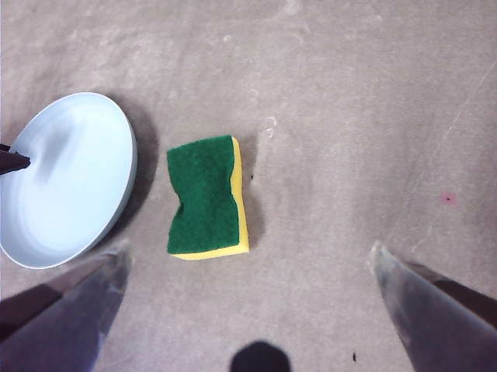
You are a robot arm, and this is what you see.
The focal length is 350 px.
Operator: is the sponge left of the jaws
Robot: Yep.
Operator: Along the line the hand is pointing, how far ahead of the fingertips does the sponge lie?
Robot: 13.5 cm.
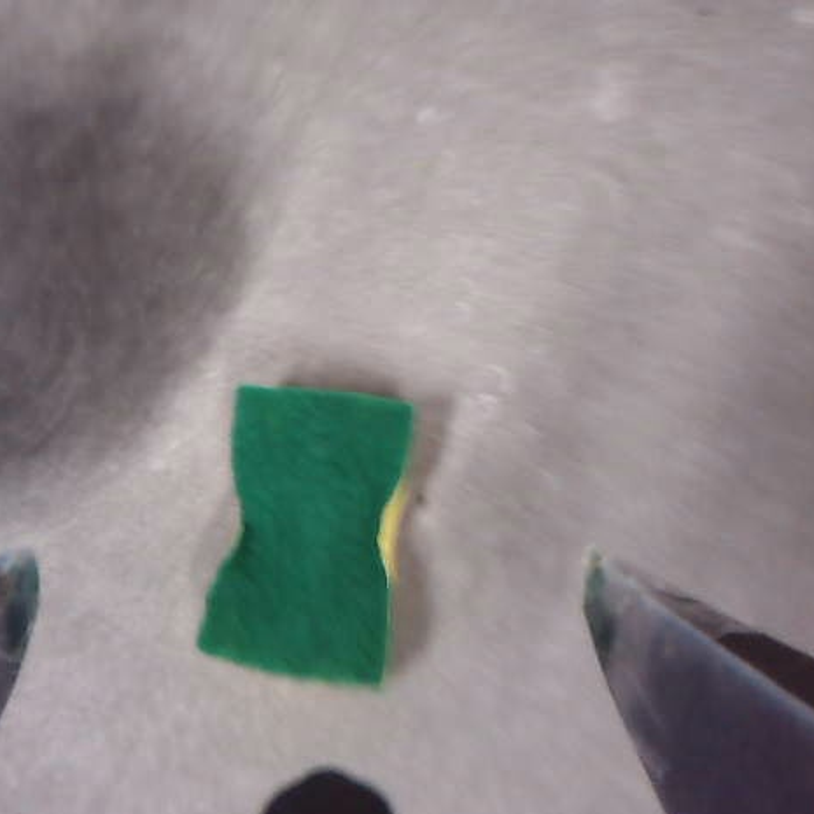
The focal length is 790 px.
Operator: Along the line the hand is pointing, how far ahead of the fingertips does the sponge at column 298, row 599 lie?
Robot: 11.1 cm.
